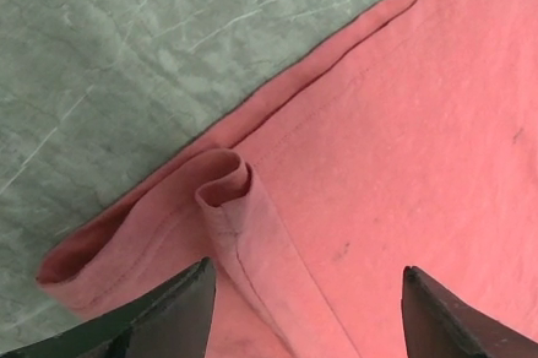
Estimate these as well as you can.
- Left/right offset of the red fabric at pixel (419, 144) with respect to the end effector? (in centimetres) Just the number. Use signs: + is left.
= -6.1
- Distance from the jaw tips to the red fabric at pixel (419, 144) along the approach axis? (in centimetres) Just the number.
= 14.1
